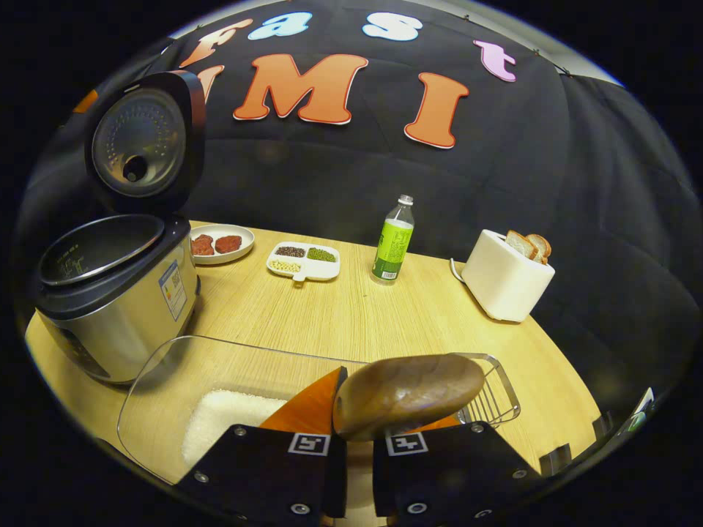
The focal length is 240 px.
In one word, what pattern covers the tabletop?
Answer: Woodgrain
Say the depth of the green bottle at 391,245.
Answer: 0.457 metres.
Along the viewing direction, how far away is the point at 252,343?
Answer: 0.281 metres.
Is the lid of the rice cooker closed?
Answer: No, it's open.
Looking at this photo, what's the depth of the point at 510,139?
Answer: 0.529 metres.
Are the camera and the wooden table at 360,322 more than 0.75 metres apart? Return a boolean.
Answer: False
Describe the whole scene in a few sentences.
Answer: A gripper holds a brown, loaf-shaped object above a table set with an open rice cooker, a plate of reddish-brown food, a divided white dish, a bottle with a green label and a white toaster with bread in it. A clear container with white grains sits near the gripper. Behind the table is a black cloth backdrop with large colourful letters on it.
